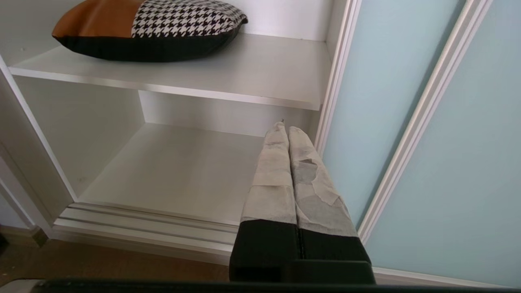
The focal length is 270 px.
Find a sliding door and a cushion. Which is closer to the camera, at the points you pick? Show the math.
Sliding door: pixel (386, 122), depth ≈ 50.5 cm
Cushion: pixel (150, 28), depth ≈ 58.3 cm
Depths: 50.5 < 58.3
Closer to the camera: sliding door
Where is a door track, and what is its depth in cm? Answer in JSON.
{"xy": [146, 228], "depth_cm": 81.1}
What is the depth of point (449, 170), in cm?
52.2
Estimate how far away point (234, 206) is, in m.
0.881
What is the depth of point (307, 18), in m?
0.873
